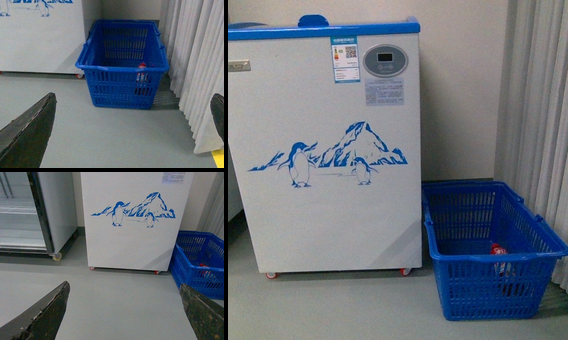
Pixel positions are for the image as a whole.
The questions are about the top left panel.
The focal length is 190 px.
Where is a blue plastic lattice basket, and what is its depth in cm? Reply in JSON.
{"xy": [116, 89], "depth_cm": 74.9}
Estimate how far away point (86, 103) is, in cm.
82.6
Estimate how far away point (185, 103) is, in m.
0.728
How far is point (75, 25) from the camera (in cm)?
76.9
